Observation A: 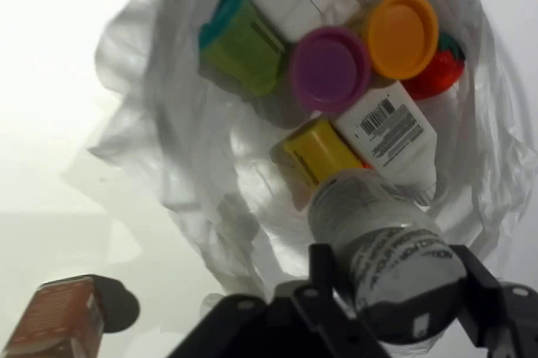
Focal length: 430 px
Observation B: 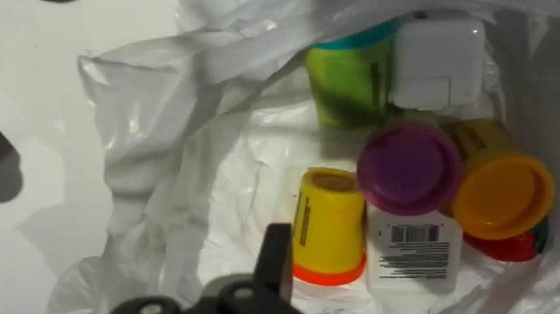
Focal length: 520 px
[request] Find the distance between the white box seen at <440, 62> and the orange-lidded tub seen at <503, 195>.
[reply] Straight line: 7.3 centimetres.
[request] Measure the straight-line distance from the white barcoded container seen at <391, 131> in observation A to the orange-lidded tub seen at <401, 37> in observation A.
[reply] They're about 6.7 centimetres apart.
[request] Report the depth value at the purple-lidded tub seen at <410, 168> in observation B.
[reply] About 25.4 centimetres.
